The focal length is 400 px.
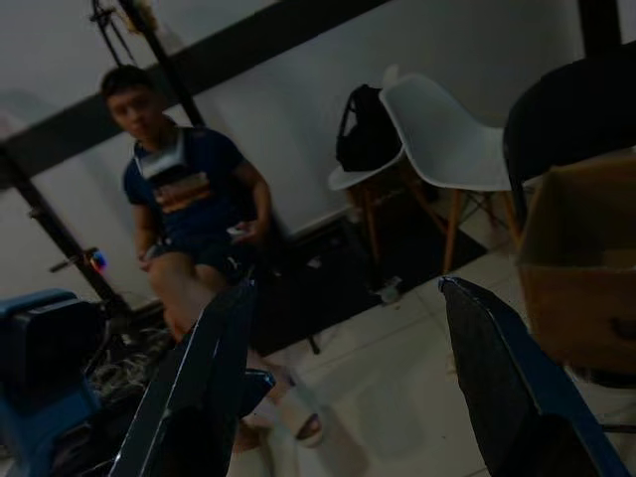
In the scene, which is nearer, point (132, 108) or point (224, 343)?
point (224, 343)

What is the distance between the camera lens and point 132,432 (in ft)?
0.228

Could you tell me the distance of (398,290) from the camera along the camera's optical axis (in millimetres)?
1495

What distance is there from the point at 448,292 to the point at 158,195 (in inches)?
55.09

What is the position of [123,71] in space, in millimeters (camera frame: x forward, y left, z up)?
(1253, 598, 505)

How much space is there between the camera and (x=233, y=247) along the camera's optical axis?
1.331m

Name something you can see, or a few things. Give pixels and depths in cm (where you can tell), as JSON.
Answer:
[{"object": "dark shirt", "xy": [190, 194], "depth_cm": 137.7}, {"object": "white chair", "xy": [442, 134]}]

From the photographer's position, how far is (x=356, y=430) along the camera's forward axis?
1042mm

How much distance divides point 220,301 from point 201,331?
57mm

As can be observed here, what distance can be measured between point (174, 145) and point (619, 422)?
1392 millimetres

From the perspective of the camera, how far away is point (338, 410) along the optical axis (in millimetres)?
1128

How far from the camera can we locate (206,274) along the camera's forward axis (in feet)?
3.645

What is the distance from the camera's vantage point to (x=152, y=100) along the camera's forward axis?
1.294 metres

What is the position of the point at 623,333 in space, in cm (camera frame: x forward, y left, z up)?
(52.8, -40.4, -13.1)

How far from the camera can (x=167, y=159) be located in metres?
1.328

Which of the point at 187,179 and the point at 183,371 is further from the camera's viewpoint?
the point at 187,179

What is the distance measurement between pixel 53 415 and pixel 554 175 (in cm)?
93.0

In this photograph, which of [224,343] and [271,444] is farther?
[271,444]
